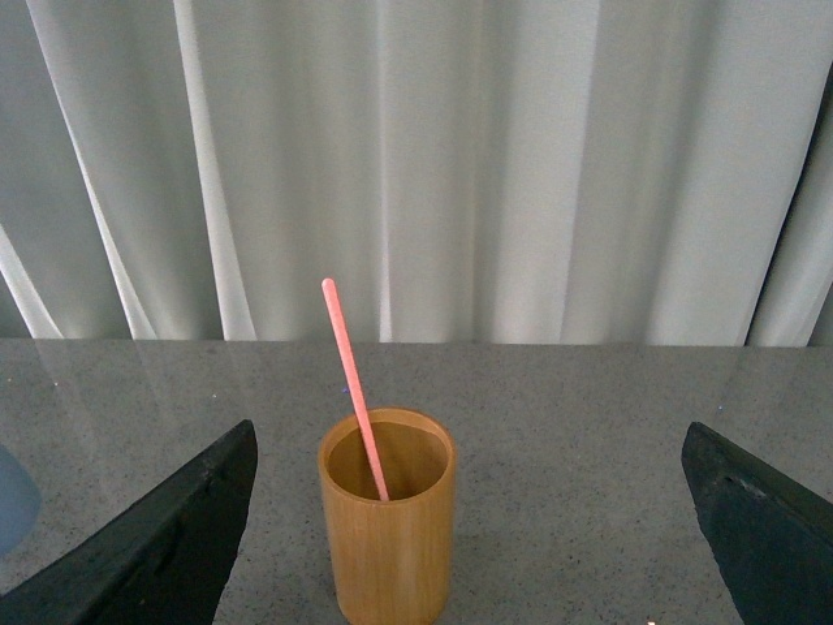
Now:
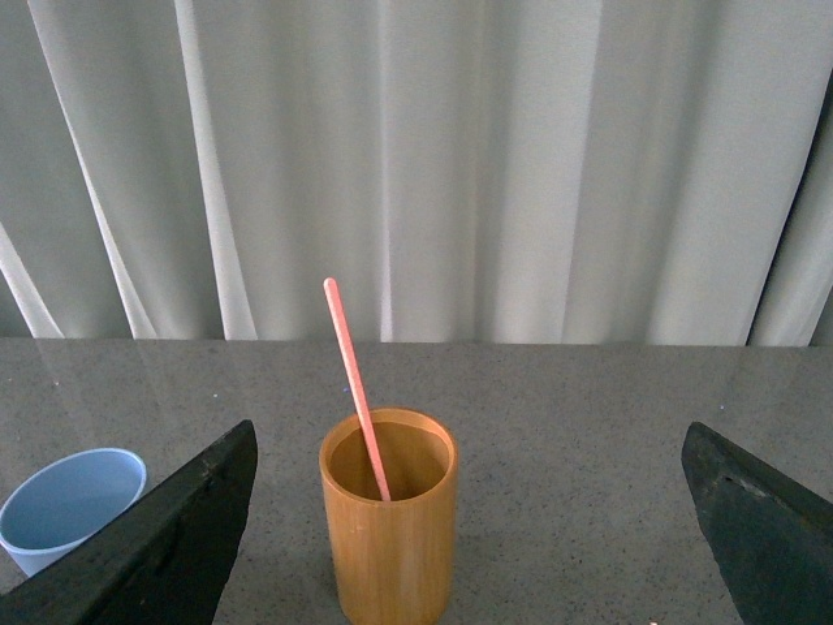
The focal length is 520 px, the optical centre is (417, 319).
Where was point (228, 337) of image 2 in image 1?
[227, 338]
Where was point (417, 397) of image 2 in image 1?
[416, 398]
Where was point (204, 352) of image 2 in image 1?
[204, 352]
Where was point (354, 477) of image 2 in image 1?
[353, 477]
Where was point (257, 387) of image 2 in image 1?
[256, 387]
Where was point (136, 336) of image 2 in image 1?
[135, 337]
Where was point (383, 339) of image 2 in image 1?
[382, 339]
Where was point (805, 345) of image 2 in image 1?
[803, 346]
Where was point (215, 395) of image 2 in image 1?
[214, 395]
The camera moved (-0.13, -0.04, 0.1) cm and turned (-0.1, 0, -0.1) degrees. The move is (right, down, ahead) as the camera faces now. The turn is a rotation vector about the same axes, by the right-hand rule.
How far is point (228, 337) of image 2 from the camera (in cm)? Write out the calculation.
Same point in image 1: (227, 338)
Lens distortion: small
With the camera's turn undone = (227, 338) rotated by (0.1, 0, 0.1) degrees = (227, 337)
Shift in x = 227 − 228 = -1 px, too small to triangulate
Depth ≈ 66.8 cm
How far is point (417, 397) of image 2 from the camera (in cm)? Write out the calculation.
Same point in image 1: (416, 398)
Lens distortion: small
With the camera's turn undone = (416, 398) rotated by (0.1, 0, 0.1) degrees = (416, 397)
Shift in x = 416 − 417 = -1 px, too small to triangulate
Depth ≈ 56.0 cm
